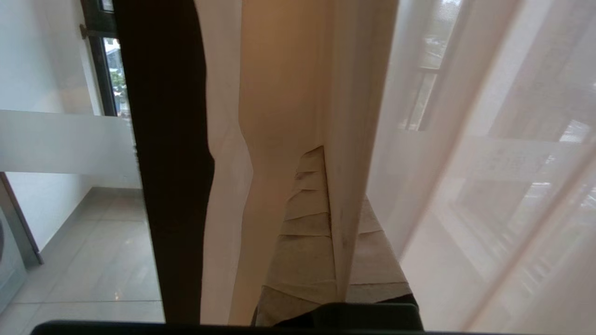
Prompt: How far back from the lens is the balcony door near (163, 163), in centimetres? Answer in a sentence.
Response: The balcony door near (163, 163) sits 34.8 cm from the camera.

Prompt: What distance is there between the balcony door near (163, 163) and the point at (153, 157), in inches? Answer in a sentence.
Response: The distance from the balcony door near (163, 163) to the point at (153, 157) is 0.5 in.

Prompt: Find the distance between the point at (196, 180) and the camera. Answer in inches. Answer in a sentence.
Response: From the lens, the point at (196, 180) is about 14.3 in away.

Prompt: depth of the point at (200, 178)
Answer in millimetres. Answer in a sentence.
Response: Looking through the camera, the point at (200, 178) is about 361 mm away.

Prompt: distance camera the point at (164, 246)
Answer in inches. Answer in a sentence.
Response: The camera is separated from the point at (164, 246) by 15.9 in.

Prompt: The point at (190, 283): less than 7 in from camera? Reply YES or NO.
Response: NO

